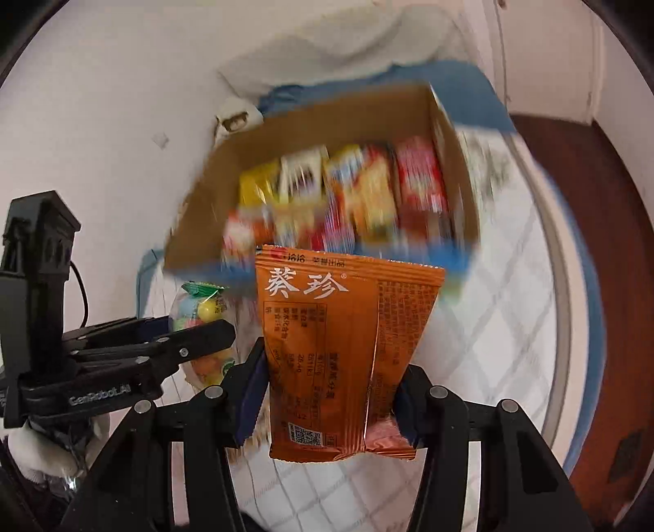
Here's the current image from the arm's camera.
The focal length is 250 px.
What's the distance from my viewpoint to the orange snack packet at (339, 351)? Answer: 3.4 inches
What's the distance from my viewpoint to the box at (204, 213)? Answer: 11.3 inches
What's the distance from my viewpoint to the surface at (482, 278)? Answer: 8.3 inches
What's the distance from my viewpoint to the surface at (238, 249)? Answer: 11.2 inches
